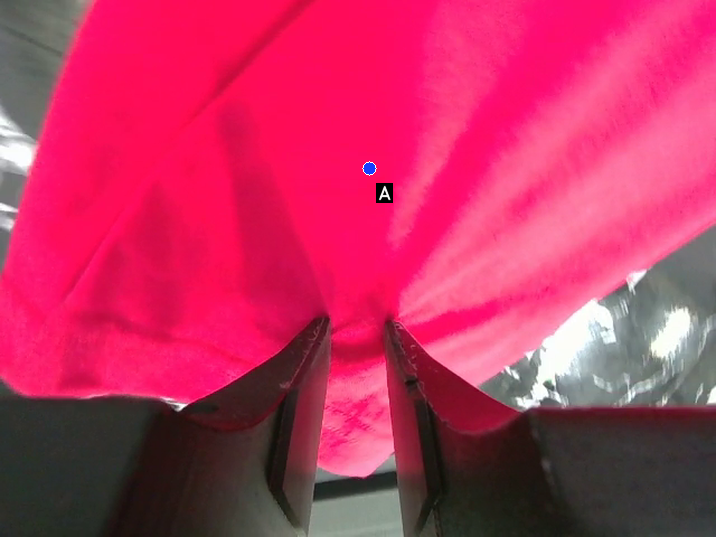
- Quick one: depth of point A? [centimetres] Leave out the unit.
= 11.6
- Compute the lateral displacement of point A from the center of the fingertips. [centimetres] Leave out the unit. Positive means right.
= +0.4
